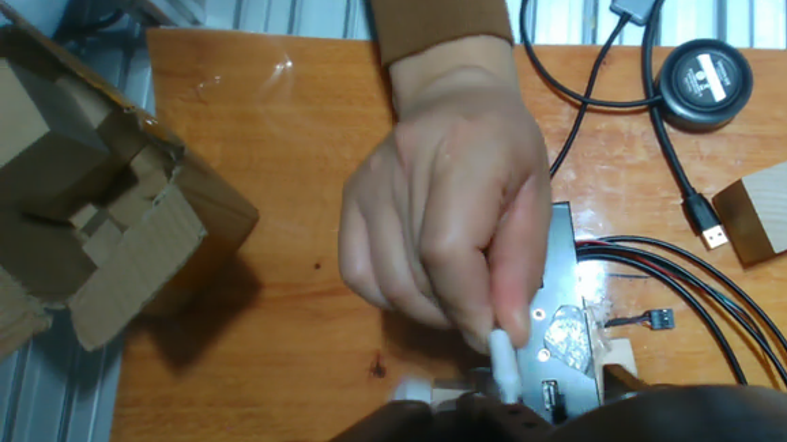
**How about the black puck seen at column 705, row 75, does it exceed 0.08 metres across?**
No

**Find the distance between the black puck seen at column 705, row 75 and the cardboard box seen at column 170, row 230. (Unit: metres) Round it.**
0.35 metres

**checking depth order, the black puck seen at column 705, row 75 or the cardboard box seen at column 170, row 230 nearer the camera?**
The cardboard box

